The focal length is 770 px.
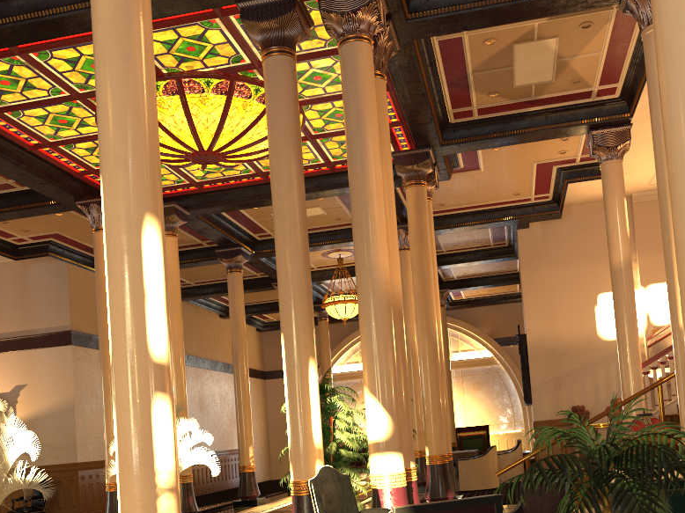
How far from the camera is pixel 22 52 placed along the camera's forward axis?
9753mm

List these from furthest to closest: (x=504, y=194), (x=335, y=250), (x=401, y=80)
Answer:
1. (x=335, y=250)
2. (x=504, y=194)
3. (x=401, y=80)

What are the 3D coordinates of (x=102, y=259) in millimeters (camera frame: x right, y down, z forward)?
(-4185, 85, 13883)

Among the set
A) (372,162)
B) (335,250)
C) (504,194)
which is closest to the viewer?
(372,162)

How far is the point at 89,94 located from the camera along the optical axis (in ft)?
35.8

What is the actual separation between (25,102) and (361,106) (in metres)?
5.33

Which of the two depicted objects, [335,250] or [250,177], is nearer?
[250,177]

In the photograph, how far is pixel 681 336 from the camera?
7.74 metres

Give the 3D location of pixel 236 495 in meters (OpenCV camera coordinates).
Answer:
(-2.94, 6.73, 21.09)

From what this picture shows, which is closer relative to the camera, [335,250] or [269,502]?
[269,502]

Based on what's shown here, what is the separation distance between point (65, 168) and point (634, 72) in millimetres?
8996

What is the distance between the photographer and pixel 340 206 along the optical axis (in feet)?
54.4

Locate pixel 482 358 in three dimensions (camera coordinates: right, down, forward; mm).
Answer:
(5348, 3830, 28613)

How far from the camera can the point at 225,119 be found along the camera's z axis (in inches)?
433

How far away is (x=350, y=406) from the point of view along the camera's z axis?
29461mm

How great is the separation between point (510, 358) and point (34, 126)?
20493 mm

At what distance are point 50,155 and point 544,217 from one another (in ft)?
33.7

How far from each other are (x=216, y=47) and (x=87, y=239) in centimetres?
886

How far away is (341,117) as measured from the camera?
12.2 meters

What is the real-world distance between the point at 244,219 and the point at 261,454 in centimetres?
1460

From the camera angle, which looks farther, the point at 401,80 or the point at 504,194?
the point at 504,194

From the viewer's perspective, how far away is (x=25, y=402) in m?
17.7

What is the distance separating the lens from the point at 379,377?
24.6ft
